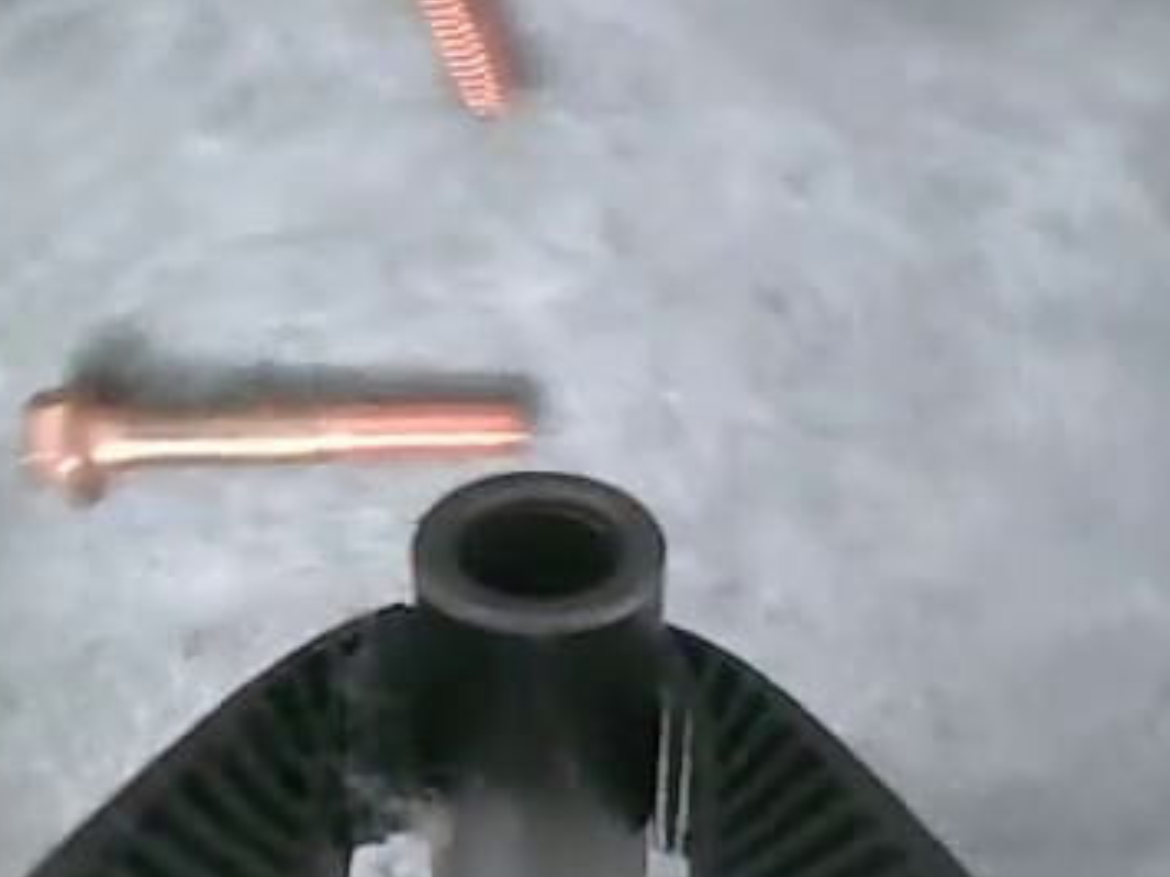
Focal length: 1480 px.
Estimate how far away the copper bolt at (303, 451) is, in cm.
22.0
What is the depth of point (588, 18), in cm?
21.3
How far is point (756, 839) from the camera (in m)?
0.10
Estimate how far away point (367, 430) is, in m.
0.23
